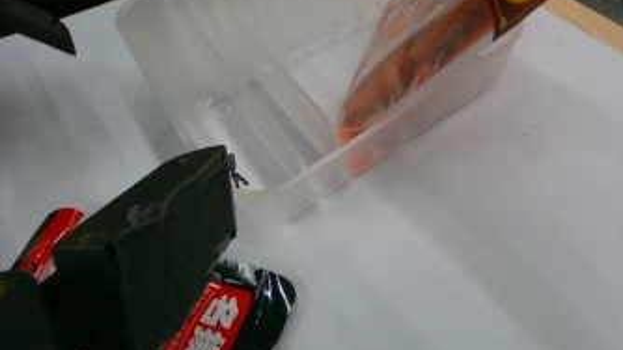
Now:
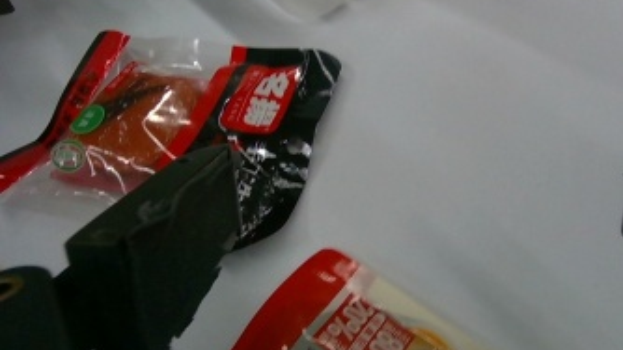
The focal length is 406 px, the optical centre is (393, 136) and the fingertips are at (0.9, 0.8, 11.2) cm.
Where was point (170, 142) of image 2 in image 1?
out of view
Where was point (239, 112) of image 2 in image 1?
[181, 344]
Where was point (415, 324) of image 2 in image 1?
out of view
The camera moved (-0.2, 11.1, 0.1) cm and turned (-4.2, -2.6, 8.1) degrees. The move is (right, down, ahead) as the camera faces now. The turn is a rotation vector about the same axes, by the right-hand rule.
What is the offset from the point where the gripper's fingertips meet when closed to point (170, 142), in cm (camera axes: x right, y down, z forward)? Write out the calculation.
Match in image 1: out of view, so can't triangulate
Estimated depth ≈ 19.3 cm
Right of the camera = (x − centre x) × depth ÷ focal length = (170 − 393) × 19.3 ÷ 406 = -10.6 cm
Down from the camera = (y − centre y) × depth ÷ focal length = (142 − 136) × 19.3 ÷ 406 = 0.3 cm
From the fingertips = (right, down, depth) − fingertips = (-10.6, 0.3, 19.3) − (0.9, 0.8, 11.2) = (-11.5, -0.5, 8.1) cm
Between the fingers? no
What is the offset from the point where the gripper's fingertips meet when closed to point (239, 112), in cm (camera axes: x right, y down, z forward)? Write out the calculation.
Match in image 1: (181, 344)
Lens distortion: small
Without the rotation = (181, 344) rotated by (4.2, 2.6, -8.1) degrees = (238, 329)
Shift in y = 329 − 112 = 217 px
Pixels from centre = 329 − 136 = 193 px
Depth = (focal length × move down − pixels from centre × move ahead) ÷ shift = (406 × 11.1 − 193 × 0.1) ÷ 217 = (4506.6 − 19.3) ÷ 217 = 4487.3 ÷ 217 = 20.7 cm
Right of the camera = (x − centre x) × depth ÷ focal length = (239 − 393) × 20.7 ÷ 406 = -7.9 cm
Down from the camera = (y − centre y) × depth ÷ focal length = (112 − 136) × 20.7 ÷ 406 = -1.2 cm
From the fingertips = (right, down, depth) − fingertips = (-7.9, -1.2, 20.7) − (0.9, 0.8, 11.2) = (-8.8, -2.0, 9.5) cm
Between the fingers? no
